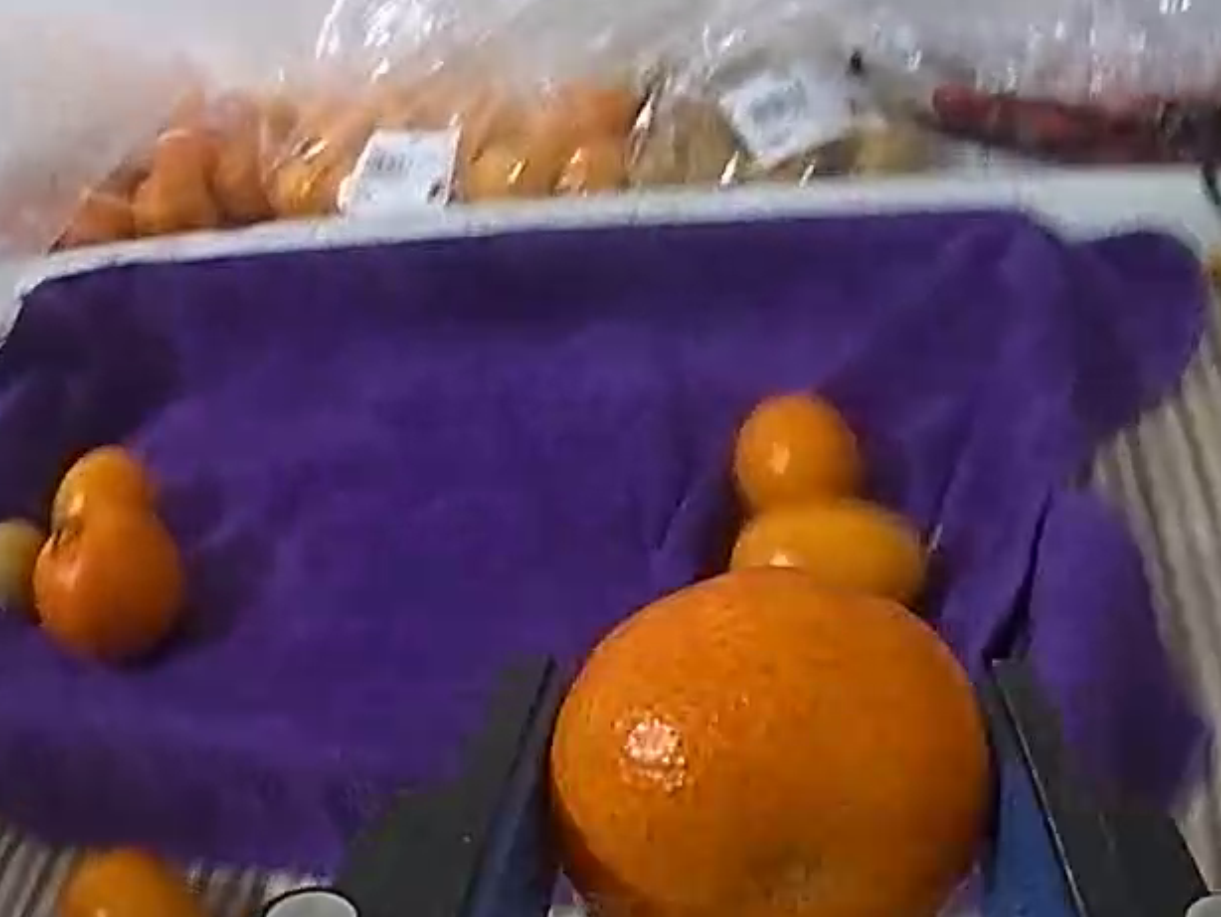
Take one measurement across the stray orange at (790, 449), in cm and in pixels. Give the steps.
Actual size ~ 3.0 cm
Edge pixels: (733, 460), (854, 439)
Apparent size = sqrt((854 - 733)**2 + (460 - 439)**2) = 123 px
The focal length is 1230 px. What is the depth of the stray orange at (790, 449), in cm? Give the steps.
Distance from the camera = focal length * actual size / apparent size = 1230 * 3.0 / 123 = 30.0 cm
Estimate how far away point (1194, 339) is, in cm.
33.5
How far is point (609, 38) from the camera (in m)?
0.483
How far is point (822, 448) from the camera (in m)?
0.295
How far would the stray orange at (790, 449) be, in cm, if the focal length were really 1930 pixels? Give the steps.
Distance from the camera = focal length * actual size / apparent size = 1930 * 3.0 / 123 = 47.1 cm
